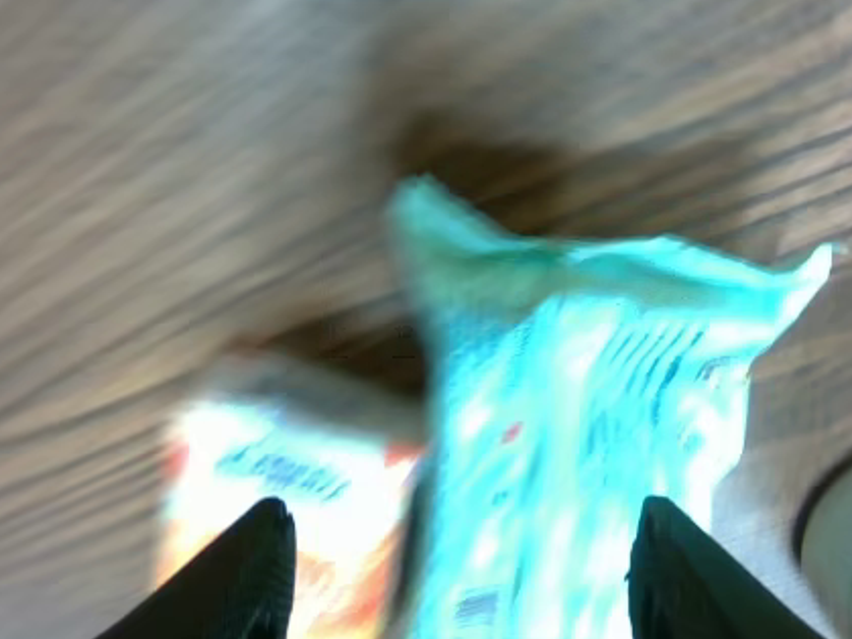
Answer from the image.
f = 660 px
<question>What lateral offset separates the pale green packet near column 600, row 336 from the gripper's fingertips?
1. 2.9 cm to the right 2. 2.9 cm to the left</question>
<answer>1.</answer>
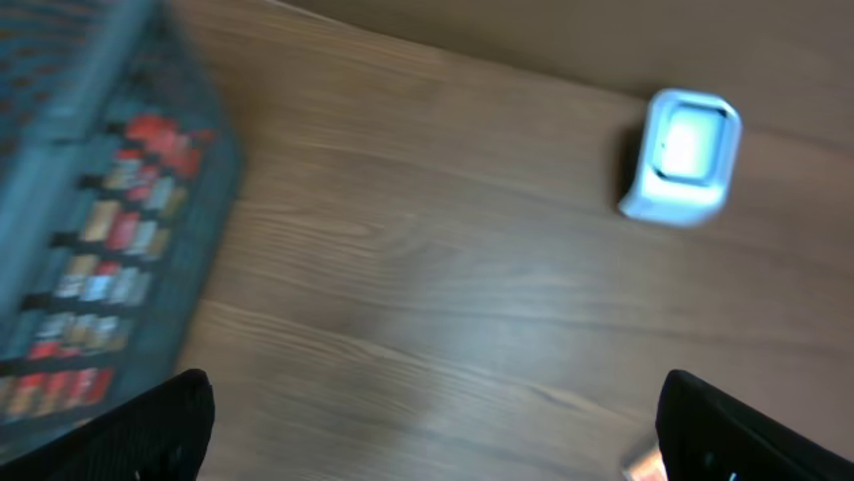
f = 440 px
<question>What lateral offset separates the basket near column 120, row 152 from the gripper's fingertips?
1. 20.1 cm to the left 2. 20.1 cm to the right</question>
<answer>1.</answer>
